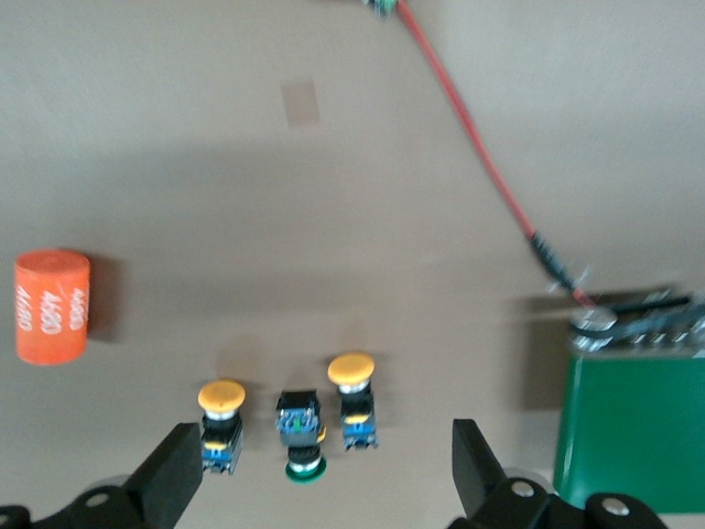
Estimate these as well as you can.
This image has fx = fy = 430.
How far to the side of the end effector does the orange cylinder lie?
Probably 21.2 centimetres left.
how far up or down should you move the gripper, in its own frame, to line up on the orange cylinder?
Just 4.3 centimetres up.
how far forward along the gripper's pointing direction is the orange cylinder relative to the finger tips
Roughly 14.9 centimetres ahead of the tips.
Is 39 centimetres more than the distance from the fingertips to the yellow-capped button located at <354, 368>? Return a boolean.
true
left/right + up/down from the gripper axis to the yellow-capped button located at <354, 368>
It's 0.8 centimetres right and 3.6 centimetres down in the gripper's frame.
